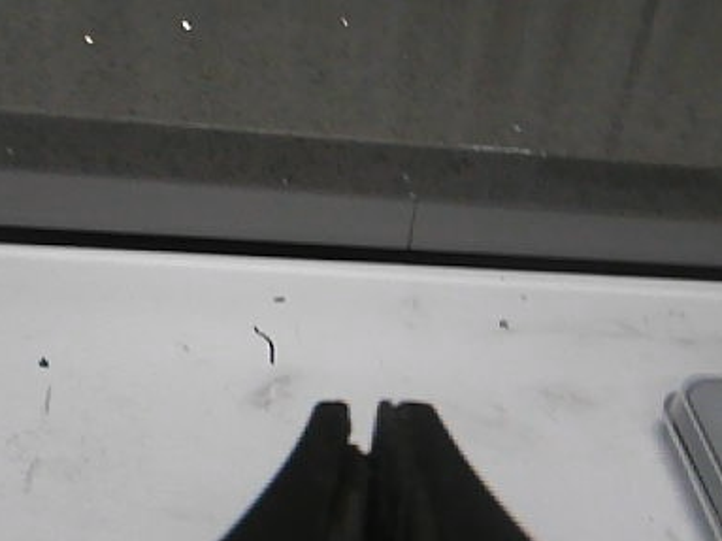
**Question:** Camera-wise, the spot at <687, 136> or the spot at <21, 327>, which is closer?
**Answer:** The spot at <21, 327>.

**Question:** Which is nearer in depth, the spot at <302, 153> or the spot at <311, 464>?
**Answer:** The spot at <311, 464>.

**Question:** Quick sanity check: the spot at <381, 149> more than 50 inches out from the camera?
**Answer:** No.

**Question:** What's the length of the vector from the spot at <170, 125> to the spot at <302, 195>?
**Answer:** 3.8 inches.

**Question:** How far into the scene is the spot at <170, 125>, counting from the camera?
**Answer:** 22.6 inches.

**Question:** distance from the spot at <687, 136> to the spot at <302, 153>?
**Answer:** 10.6 inches.

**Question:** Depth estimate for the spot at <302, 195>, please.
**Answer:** 24.0 inches.

